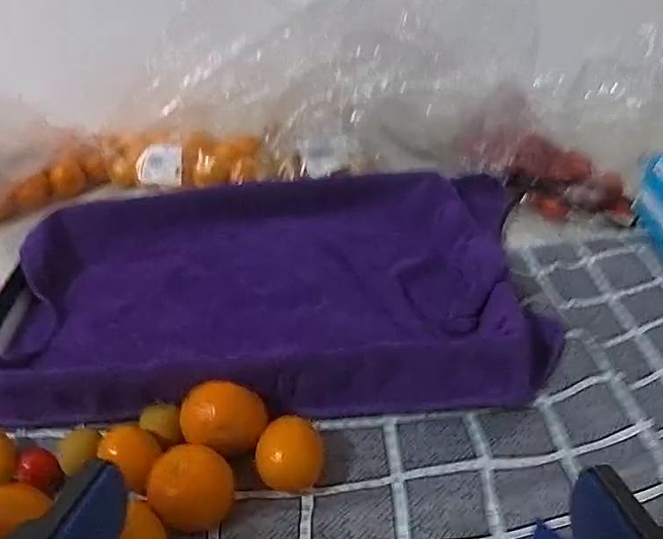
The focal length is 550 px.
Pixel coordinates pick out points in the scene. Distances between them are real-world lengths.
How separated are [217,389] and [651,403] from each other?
0.733ft

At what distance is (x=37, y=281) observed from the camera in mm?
353

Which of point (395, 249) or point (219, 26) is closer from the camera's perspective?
point (395, 249)

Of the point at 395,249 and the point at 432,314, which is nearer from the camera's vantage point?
the point at 432,314

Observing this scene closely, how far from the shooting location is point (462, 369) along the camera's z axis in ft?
0.853

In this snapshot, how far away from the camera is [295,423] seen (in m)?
0.241

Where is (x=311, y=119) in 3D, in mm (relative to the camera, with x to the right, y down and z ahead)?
(-18, -131, 465)

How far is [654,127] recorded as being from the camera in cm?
45.6

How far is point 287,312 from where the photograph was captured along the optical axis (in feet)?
1.111

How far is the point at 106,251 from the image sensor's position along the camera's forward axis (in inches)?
16.34

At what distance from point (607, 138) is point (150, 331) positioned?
1.422ft

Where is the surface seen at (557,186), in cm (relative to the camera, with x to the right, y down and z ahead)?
(19.0, -7.3, 43.1)

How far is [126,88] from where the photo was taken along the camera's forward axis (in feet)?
1.838

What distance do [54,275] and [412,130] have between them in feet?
1.008

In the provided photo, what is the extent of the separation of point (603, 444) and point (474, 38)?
0.274m

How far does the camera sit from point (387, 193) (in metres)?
0.427

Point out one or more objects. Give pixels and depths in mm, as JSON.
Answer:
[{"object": "purple towel", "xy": [267, 286], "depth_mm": 364}, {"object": "red fruit", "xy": [37, 465], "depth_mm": 230}]

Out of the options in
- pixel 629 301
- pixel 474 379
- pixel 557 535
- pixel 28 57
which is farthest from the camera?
pixel 28 57
